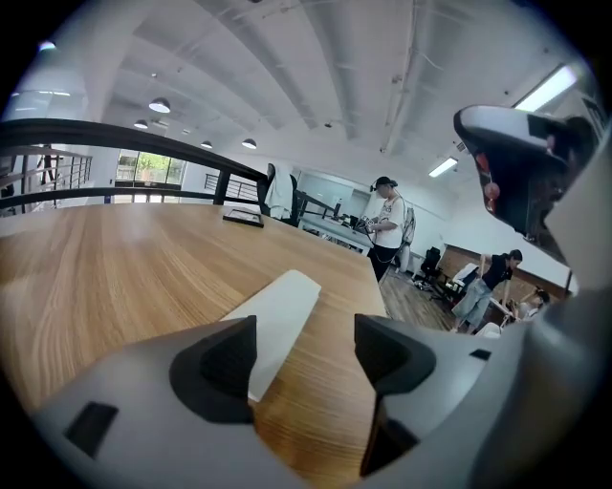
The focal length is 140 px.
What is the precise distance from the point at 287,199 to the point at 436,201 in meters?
5.070

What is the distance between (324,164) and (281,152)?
69.20 inches

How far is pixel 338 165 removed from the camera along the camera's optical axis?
4423mm

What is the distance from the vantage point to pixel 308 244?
52.4 cm

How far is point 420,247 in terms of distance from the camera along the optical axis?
3.939m

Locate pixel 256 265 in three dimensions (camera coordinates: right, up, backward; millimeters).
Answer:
(-92, -39, -260)

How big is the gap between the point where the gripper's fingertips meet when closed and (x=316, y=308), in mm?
99

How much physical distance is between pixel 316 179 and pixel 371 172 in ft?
6.674

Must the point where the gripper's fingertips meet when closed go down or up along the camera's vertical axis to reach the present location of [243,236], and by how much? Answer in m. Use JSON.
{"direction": "up", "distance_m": 0.078}

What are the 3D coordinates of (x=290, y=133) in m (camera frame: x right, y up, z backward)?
(-0.598, 4.203, -4.582)

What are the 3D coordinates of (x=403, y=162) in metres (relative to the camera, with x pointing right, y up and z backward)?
(3.091, 2.644, -3.733)

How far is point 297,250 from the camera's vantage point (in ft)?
1.402

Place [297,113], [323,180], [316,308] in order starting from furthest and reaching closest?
1. [323,180]
2. [297,113]
3. [316,308]

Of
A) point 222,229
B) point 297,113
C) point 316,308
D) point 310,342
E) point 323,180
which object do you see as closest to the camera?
point 310,342

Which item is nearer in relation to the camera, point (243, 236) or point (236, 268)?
point (236, 268)

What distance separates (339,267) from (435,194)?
5375 millimetres

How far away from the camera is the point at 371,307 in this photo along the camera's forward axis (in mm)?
250

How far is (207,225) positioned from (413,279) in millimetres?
4831

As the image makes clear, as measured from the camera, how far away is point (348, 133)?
12.112 ft

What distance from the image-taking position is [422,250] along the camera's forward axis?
12.879 feet

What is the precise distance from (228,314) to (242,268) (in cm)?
10.8

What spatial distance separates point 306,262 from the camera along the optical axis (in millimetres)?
364

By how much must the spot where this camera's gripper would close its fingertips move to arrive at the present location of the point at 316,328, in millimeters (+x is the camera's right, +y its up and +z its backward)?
(5, -50, -55)

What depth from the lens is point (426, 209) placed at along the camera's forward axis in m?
3.730

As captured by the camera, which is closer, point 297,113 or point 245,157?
point 297,113

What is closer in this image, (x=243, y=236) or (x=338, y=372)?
(x=338, y=372)

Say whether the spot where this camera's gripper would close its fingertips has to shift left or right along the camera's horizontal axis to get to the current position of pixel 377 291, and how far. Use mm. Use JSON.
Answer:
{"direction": "right", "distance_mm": 168}
